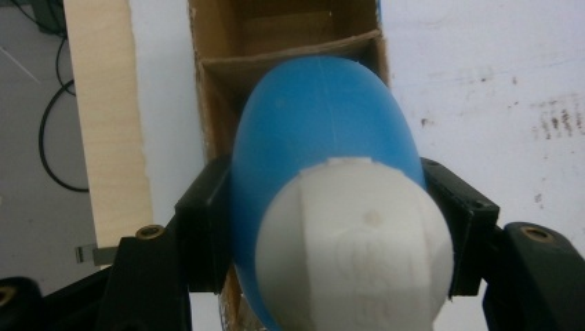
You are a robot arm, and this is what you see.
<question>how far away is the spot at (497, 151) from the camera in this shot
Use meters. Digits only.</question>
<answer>0.309</answer>
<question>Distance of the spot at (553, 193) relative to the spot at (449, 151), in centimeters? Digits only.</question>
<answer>11.7</answer>
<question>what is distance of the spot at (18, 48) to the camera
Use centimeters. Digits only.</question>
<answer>91.4</answer>
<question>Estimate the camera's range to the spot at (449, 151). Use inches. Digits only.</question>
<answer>12.3</answer>
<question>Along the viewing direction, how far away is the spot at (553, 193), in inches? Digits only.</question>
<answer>12.1</answer>
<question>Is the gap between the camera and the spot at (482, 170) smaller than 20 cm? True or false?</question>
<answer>false</answer>
